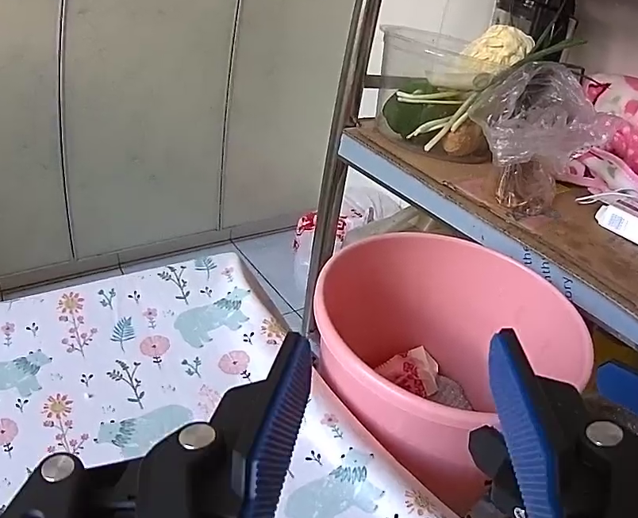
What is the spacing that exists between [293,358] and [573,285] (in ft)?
1.459

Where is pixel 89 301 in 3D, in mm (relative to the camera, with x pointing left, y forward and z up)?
(181, 352, -35)

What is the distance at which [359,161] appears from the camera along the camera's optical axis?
701mm

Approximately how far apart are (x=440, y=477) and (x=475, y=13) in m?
0.929

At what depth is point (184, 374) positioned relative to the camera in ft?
1.071

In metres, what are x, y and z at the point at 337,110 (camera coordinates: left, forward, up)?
(-0.025, 0.718, 0.224)

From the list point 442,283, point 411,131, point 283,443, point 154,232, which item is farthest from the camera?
point 154,232

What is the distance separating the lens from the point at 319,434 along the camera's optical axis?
294 millimetres

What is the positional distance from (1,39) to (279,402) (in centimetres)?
98.2

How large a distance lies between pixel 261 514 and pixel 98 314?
0.317 m

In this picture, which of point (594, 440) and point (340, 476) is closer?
point (594, 440)

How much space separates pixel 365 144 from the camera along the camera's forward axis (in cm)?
68.0

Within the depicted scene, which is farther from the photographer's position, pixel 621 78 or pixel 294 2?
pixel 294 2

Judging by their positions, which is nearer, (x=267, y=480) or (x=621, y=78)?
(x=267, y=480)

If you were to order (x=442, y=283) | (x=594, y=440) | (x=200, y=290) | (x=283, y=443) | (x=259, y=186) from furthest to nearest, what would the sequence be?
1. (x=259, y=186)
2. (x=442, y=283)
3. (x=200, y=290)
4. (x=283, y=443)
5. (x=594, y=440)

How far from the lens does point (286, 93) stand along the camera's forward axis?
116.8cm

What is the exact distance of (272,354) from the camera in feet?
1.132

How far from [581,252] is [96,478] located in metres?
0.499

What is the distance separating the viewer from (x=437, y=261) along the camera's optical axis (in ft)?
1.500

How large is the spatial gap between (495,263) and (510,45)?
33.1 centimetres

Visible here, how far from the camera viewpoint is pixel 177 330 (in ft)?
1.175

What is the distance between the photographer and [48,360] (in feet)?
1.011

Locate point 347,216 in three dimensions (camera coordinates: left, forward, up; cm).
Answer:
(-6.4, 111.2, 9.5)
